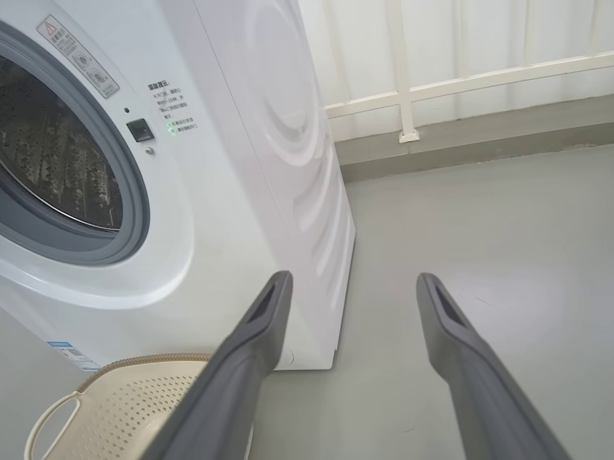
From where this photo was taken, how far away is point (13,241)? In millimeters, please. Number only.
495
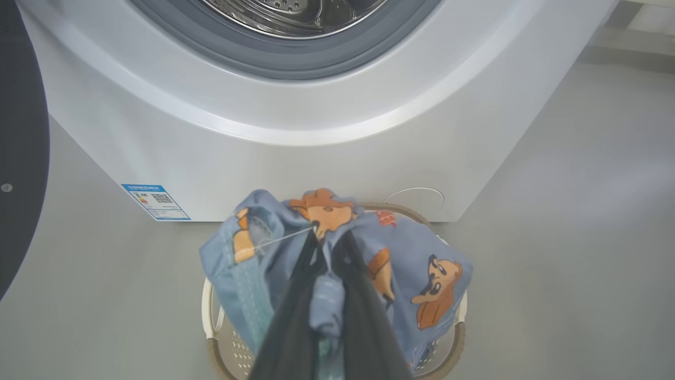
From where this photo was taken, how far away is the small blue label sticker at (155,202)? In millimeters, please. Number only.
408
